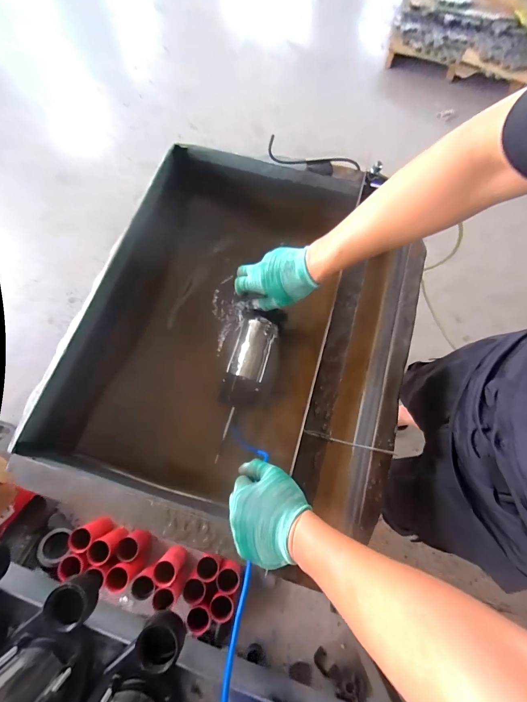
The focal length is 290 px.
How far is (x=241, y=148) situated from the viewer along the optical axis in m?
1.818

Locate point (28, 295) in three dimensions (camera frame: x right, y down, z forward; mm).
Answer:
(-1056, -248, 1341)

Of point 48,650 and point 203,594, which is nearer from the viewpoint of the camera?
point 48,650

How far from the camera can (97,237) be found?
1.472 metres

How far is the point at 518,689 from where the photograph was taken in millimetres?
154

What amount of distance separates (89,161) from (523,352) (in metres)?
2.006

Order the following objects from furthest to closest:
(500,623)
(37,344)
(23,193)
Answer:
(23,193) > (37,344) > (500,623)

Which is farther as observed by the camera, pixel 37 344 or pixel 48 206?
pixel 48 206

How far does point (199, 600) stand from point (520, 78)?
291.1 cm

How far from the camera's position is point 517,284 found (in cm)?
139.1

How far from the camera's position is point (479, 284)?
4.588 ft

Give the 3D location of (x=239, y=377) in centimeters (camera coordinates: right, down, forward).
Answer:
(-5.1, 5.8, 63.1)

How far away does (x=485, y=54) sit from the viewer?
5.413 ft

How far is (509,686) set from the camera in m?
0.156

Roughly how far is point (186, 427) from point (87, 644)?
33.1 cm

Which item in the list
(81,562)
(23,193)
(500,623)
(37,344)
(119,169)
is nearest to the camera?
(500,623)

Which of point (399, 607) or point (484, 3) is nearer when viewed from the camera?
point (399, 607)

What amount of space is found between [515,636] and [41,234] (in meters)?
1.890

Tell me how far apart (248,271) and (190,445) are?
36.7 centimetres

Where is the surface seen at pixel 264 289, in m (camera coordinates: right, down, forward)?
(0.003, -0.102, 0.496)

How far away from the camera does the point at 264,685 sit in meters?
0.390

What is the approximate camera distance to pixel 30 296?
1342 mm

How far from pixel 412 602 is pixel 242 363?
0.465 m
